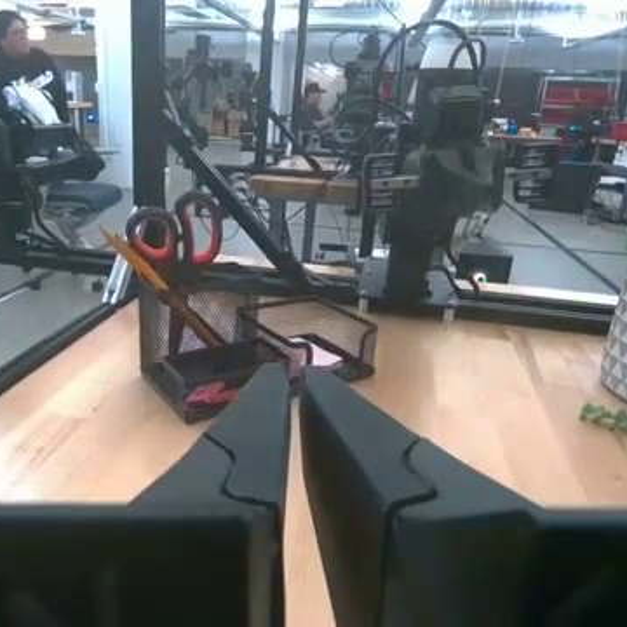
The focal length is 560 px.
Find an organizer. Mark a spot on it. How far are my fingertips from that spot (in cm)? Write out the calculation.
Where the fingertips would meet: at (291, 408), depth ≈ 10.9 cm
Organizer: at (326, 328), depth ≈ 61.5 cm
Forward = object depth − fingertip depth = 61.5 − 10.9 = 50.6 cm
Right of the fingertips ≈ 8.8 cm
Down from the fingertips ≈ -0.1 cm
Distance = √(forward² + right² + down²) = √(50.6² + 8.8² + (-0.1)²) = 51.4 cm
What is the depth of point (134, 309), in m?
0.723
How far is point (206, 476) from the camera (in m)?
0.065
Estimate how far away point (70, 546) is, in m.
0.035
